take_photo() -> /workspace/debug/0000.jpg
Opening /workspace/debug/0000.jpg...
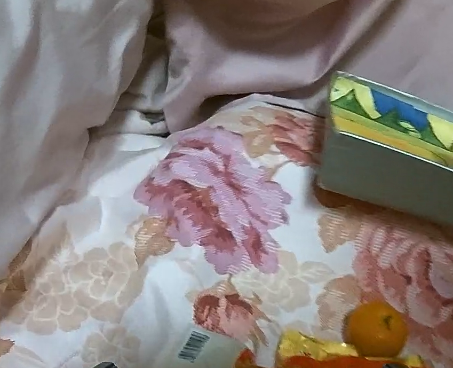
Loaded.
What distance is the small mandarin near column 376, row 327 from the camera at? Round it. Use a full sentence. In this image, the depth of the small mandarin near column 376, row 327 is roughly 20 centimeters.
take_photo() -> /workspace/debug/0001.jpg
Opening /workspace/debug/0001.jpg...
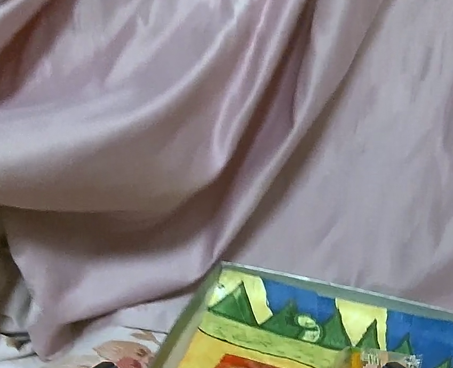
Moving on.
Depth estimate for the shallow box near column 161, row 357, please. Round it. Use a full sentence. The distance from the camera to the shallow box near column 161, row 357 comes out to 23 centimeters.
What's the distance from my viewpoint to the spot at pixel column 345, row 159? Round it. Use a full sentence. The camera sees the spot at pixel column 345, row 159 at a depth of 44 centimeters.
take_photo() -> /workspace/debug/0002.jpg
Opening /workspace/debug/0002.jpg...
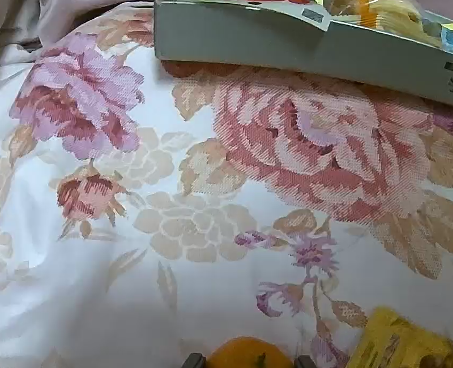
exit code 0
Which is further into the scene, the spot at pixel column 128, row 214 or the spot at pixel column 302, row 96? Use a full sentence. Measured from the camera, the farther of the spot at pixel column 128, row 214 and the spot at pixel column 302, row 96 is the spot at pixel column 302, row 96.
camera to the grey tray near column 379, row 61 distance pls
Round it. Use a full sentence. Looking through the camera, the grey tray near column 379, row 61 is about 21 centimeters away.
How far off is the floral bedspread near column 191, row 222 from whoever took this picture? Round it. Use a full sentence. The distance from the camera to the floral bedspread near column 191, row 222 is 22 centimeters.
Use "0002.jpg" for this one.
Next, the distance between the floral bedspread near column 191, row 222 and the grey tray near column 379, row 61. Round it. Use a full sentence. Between the floral bedspread near column 191, row 222 and the grey tray near column 379, row 61, the distance is 14 centimeters.
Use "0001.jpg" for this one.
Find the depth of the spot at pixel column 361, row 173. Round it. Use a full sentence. The depth of the spot at pixel column 361, row 173 is 44 centimeters.
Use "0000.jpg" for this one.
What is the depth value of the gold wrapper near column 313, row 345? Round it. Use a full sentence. The camera sees the gold wrapper near column 313, row 345 at a depth of 20 centimeters.
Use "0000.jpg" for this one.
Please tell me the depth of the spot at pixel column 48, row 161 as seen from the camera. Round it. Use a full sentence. From where the picture was taken, the spot at pixel column 48, row 161 is about 22 centimeters away.
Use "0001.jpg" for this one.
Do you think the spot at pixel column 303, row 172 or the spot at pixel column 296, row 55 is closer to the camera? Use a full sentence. Between the spot at pixel column 303, row 172 and the spot at pixel column 296, row 55, the one closer to the camera is the spot at pixel column 296, row 55.
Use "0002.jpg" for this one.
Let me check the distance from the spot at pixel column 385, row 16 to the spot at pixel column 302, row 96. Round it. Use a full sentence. The spot at pixel column 302, row 96 lies at a distance from the spot at pixel column 385, row 16 of about 8 centimeters.
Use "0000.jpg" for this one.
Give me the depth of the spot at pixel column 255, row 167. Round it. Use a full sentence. The z-distance from the camera to the spot at pixel column 255, row 167 is 26 centimeters.
